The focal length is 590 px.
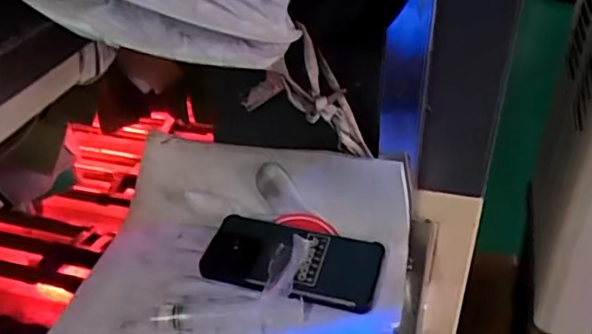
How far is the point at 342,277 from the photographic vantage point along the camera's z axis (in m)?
0.549

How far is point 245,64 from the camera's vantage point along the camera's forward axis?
399 millimetres

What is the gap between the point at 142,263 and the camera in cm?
58.1

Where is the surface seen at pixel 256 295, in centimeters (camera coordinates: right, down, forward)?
(-3.6, 11.6, 54.0)

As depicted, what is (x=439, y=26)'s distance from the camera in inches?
19.23

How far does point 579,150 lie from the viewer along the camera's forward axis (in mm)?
708

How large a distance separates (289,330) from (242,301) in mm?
51

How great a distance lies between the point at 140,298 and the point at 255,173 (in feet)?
0.586

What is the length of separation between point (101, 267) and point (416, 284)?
30.7cm

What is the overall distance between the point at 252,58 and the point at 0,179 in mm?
436

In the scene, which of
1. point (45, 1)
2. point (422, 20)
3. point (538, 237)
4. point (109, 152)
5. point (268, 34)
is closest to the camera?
point (45, 1)

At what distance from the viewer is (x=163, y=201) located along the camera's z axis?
2.077 ft

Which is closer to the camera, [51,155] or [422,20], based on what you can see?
[422,20]

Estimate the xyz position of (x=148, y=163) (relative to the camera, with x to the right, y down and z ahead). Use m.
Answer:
(-0.159, -0.004, 0.638)

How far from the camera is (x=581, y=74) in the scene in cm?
77.0

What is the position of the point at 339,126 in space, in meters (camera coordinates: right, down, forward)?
(0.039, -0.037, 0.532)

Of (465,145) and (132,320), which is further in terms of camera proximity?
(465,145)

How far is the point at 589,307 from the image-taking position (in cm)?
76.4

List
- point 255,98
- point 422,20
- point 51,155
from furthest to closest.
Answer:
point 51,155 → point 255,98 → point 422,20

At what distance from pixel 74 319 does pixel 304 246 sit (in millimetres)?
209

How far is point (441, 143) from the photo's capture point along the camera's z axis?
1.933 feet

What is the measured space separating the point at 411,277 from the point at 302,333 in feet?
0.446

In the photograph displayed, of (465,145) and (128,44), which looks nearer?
(128,44)
